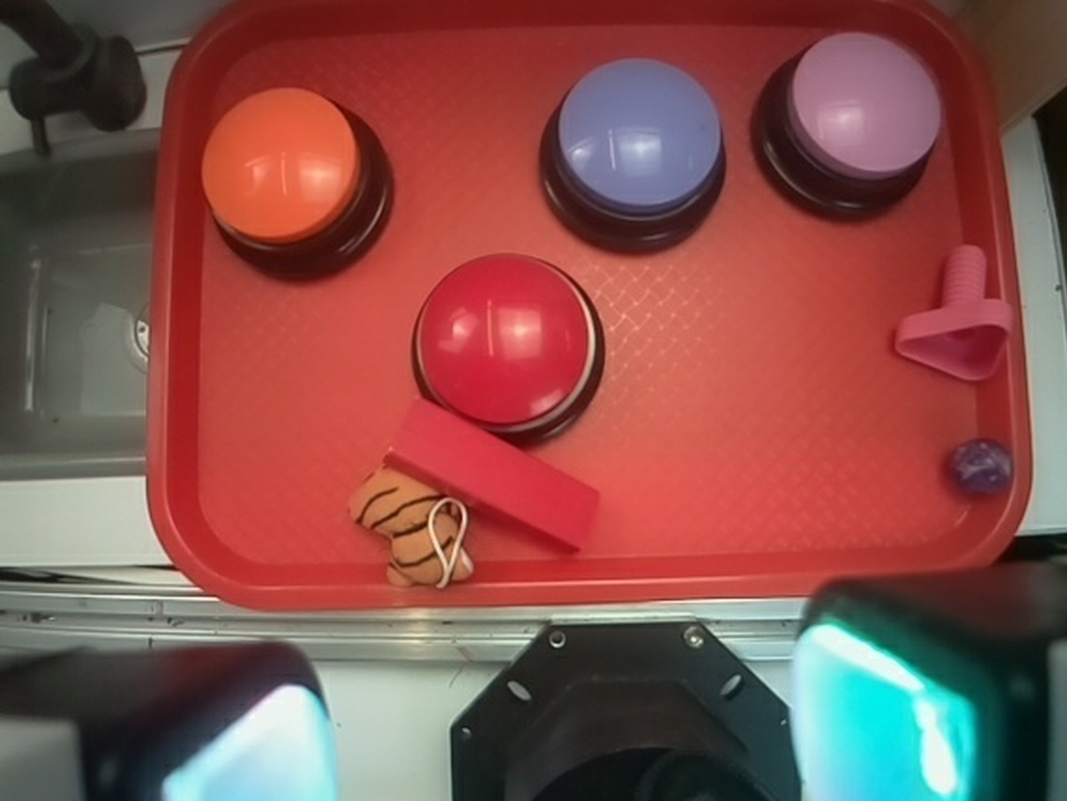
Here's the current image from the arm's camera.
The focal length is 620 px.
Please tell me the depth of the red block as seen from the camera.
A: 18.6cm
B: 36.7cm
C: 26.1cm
C

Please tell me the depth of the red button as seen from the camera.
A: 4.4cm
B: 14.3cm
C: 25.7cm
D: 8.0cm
C

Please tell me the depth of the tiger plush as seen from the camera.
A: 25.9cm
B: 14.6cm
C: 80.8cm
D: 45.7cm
A

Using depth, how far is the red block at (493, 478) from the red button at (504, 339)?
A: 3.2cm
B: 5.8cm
B

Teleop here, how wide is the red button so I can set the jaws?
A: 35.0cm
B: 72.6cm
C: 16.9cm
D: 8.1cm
D

